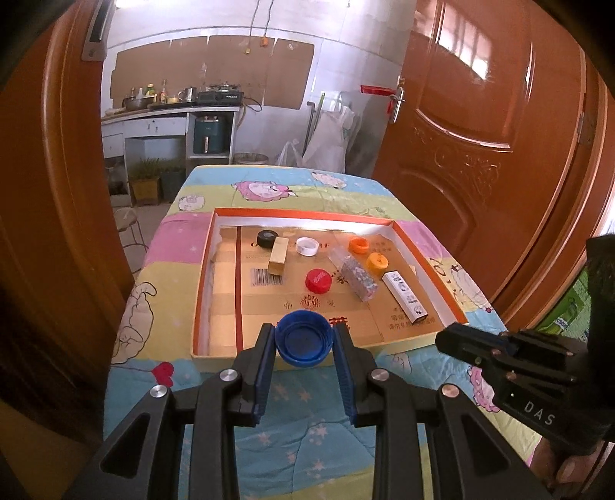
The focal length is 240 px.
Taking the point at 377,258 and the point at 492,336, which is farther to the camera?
the point at 377,258

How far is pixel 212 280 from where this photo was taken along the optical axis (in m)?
0.251

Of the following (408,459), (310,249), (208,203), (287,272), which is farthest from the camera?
(208,203)

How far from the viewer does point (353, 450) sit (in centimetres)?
14.8

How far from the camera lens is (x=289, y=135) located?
1823mm

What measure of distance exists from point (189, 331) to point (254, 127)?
6.488 ft

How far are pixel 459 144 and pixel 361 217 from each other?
0.579 m

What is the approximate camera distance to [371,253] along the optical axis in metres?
0.351

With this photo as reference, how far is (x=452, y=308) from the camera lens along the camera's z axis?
0.859 feet

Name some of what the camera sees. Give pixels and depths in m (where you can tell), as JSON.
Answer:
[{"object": "clear glitter tube", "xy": [355, 274]}, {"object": "kitchen counter", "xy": [168, 112], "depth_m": 1.077}, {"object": "red cap", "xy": [318, 279], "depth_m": 0.266}, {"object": "white cap", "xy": [307, 246], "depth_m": 0.314}, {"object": "gold box", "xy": [277, 255], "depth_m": 0.271}, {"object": "shallow orange-rimmed cardboard tray", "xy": [203, 269], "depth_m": 0.233}]

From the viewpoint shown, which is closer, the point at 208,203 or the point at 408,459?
the point at 408,459

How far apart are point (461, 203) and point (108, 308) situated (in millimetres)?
873

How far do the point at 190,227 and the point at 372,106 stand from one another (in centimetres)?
188.6

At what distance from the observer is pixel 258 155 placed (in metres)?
1.801

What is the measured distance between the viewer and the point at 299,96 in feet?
5.381

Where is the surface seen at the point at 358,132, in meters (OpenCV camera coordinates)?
(0.390, -0.990, 1.485)

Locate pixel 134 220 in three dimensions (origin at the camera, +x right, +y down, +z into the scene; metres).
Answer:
(-0.858, -0.243, 0.944)

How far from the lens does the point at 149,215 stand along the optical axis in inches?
55.88
